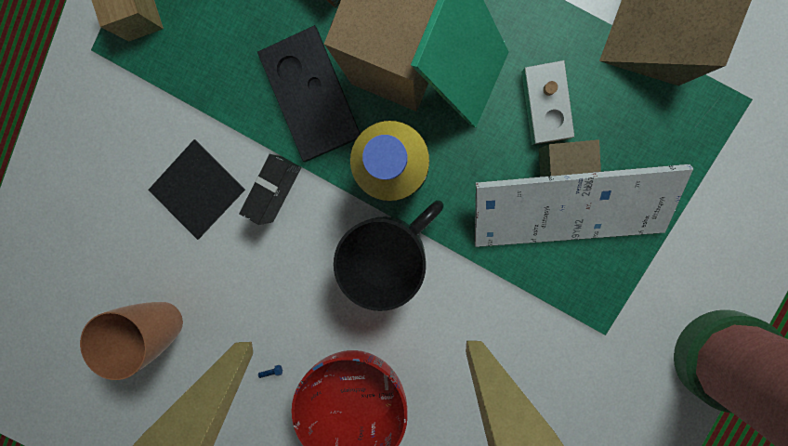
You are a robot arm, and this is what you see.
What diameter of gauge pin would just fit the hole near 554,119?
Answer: 1.7 centimeters
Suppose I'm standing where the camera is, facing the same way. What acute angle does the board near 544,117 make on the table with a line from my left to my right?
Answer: 81°
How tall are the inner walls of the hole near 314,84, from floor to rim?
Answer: 0.6 centimeters
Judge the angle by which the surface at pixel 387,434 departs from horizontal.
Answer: 72°
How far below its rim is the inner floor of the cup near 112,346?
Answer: 7.0 centimeters
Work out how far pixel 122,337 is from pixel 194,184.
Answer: 16.4 centimeters
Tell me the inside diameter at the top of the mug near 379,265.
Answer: 7.1 centimeters
